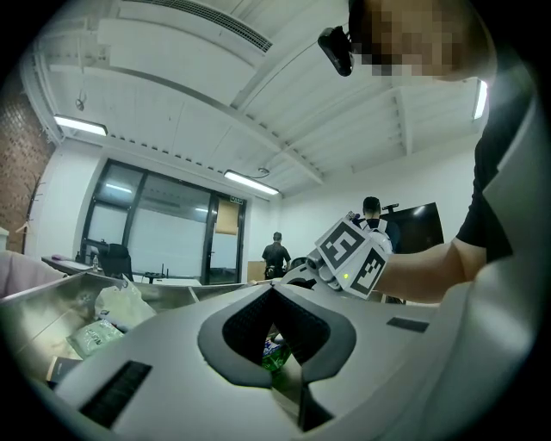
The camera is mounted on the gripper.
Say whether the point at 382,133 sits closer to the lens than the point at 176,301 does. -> No
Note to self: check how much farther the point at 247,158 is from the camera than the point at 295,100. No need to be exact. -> 1.1 m
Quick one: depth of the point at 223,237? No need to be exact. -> 2.9 m
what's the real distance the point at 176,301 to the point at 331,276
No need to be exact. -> 0.5 m
